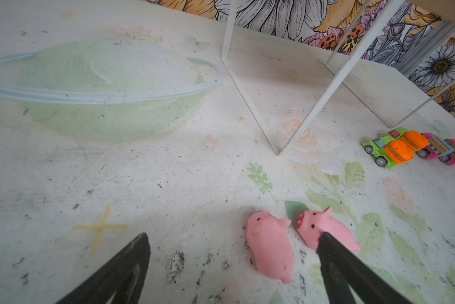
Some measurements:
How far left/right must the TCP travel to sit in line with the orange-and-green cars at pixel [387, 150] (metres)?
right by 0.220
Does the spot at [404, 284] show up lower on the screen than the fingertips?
yes
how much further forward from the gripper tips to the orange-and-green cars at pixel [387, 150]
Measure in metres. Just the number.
0.151
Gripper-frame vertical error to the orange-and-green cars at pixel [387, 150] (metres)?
down by 0.026
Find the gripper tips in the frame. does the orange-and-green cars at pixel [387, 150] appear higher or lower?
higher
